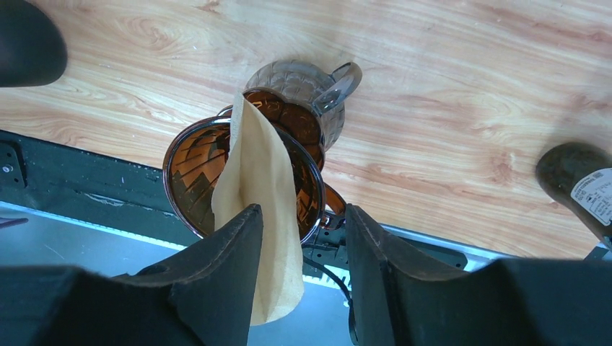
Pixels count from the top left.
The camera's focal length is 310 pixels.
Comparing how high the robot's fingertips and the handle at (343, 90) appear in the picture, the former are lower.
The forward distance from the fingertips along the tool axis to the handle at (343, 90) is 13 centimeters.
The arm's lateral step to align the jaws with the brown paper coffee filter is 2 centimeters to the left.
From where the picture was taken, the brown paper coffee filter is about 16 centimeters away.
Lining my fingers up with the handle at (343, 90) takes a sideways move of 4 centimeters to the right.
